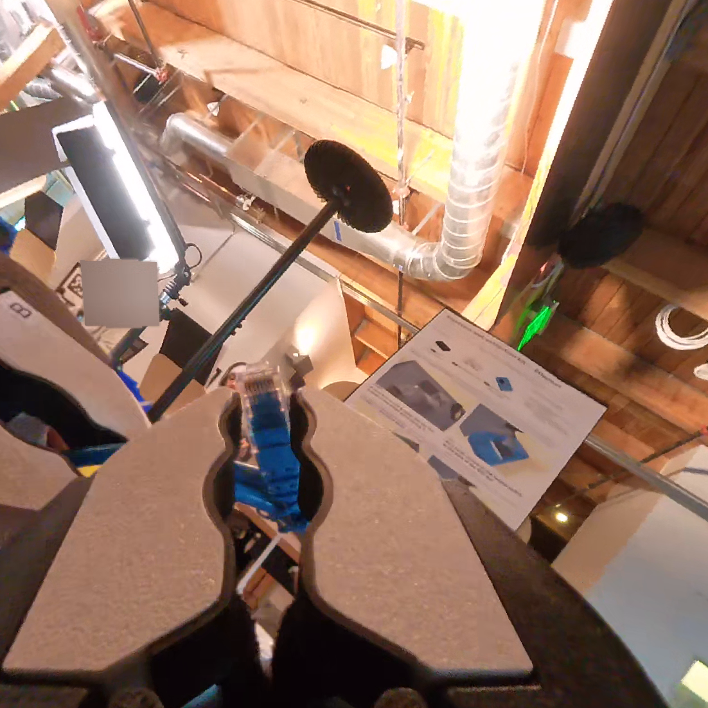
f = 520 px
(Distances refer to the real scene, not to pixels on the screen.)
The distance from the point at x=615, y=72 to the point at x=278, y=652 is 2.19 m.
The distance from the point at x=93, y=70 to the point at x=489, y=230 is 3.87 m.
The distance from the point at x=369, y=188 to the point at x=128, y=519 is 2.00 m.
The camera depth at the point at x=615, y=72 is 2.03 m.
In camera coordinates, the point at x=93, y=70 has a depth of 4.85 m.
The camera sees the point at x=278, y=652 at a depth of 0.36 m.
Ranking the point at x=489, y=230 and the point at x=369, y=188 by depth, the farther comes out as the point at x=489, y=230.
